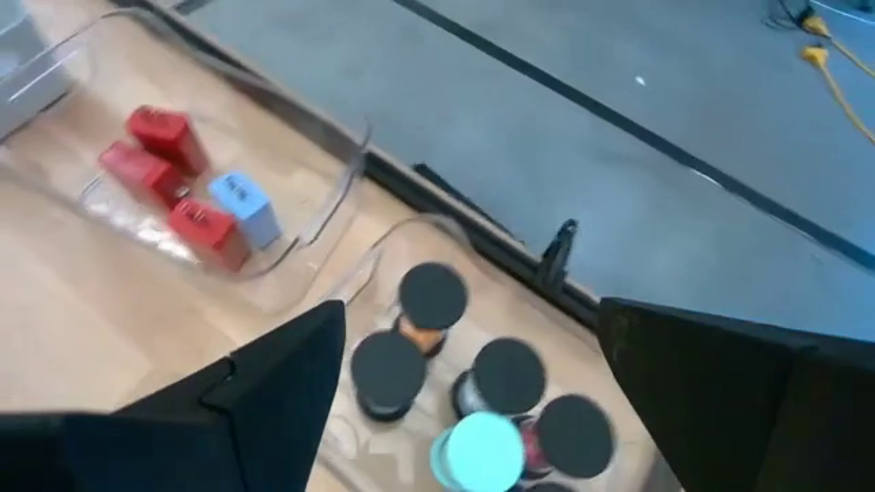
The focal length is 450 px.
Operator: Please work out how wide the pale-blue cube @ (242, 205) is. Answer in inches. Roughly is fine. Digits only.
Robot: 1
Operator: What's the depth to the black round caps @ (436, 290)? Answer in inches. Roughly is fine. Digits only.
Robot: 11
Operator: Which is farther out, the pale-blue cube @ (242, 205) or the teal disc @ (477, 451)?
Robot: pale-blue cube
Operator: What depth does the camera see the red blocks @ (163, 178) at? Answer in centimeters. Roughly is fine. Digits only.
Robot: 37
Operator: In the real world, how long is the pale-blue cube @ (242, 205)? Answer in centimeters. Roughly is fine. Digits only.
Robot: 7
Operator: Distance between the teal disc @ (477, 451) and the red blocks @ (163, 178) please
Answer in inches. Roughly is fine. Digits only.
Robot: 13
